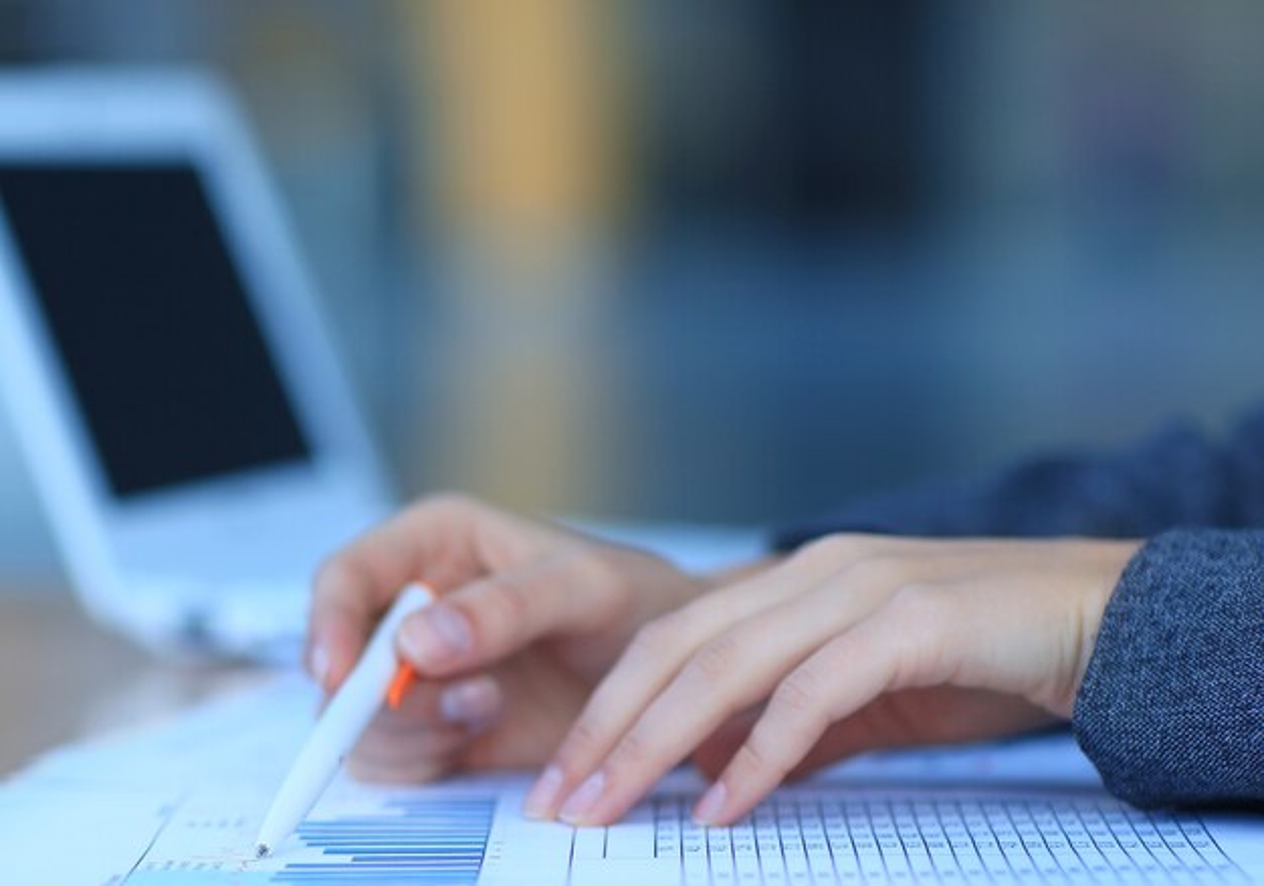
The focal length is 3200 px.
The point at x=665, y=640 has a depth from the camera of 1.021 meters.
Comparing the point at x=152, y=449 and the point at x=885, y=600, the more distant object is the point at x=152, y=449.
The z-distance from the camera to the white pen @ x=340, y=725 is 1.000 meters.
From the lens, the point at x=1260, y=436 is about 1.233 meters away.
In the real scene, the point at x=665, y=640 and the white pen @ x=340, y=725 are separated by 0.107 meters, point to point.
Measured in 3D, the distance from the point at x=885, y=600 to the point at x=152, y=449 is 0.512 meters.
